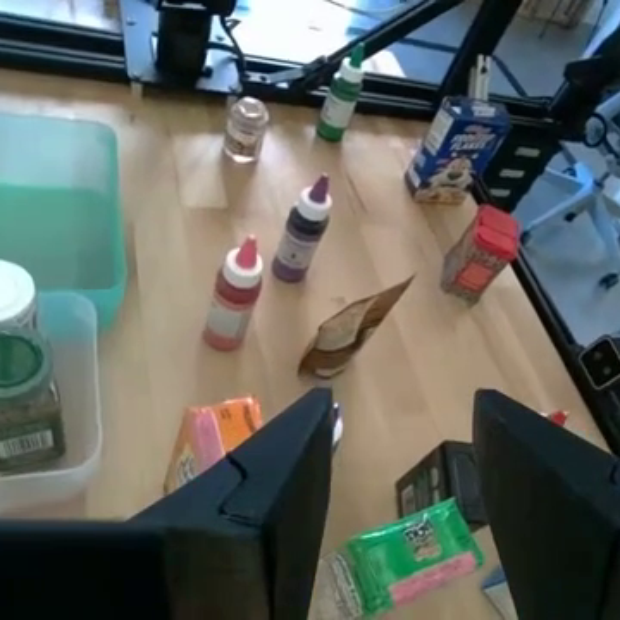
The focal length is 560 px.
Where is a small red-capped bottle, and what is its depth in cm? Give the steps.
Location: (243, 267)
Edges: (215, 287), (257, 298)
Span in the image = sqrt((257 - 215)^2 + (298 - 287)^2) = 43 px
Real span: about 3.2 cm
Depth = focal length * real span / span in the image = 560 * 3.2 / 43 = 41.7 cm
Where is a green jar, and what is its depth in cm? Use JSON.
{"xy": [6, 367], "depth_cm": 28.9}
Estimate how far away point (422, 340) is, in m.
0.550
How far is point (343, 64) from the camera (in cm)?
62.6
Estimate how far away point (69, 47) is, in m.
0.629
